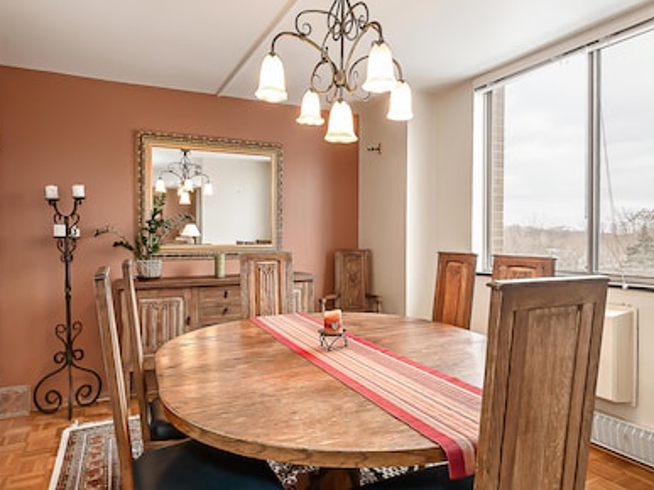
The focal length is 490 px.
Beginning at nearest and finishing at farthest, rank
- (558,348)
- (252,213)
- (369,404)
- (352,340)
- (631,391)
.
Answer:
(558,348) < (369,404) < (352,340) < (631,391) < (252,213)

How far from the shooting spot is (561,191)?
3.08 meters

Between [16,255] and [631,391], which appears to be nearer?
[631,391]

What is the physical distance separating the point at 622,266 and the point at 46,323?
380 centimetres

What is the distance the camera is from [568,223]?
3025mm

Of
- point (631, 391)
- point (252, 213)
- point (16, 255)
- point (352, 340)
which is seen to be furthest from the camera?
point (252, 213)

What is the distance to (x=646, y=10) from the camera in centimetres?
252

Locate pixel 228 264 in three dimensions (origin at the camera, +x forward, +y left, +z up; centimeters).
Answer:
(407, 81, -16)

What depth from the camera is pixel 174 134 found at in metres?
3.93

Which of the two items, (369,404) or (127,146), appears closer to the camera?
(369,404)

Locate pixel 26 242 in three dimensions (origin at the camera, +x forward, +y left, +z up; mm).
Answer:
(3504, 2111, 15)

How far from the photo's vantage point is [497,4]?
8.35 ft

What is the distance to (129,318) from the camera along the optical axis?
203 centimetres

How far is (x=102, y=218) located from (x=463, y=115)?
113 inches

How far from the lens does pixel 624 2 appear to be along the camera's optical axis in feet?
8.18

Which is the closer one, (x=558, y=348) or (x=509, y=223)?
(x=558, y=348)

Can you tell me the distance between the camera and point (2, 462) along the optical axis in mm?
2624

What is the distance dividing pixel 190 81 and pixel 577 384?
3504 mm

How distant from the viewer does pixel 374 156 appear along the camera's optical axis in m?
4.45

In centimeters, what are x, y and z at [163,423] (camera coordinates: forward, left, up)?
(192, 64, -70)

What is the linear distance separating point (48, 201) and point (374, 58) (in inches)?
111

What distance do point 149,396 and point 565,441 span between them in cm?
195

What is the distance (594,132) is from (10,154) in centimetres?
381
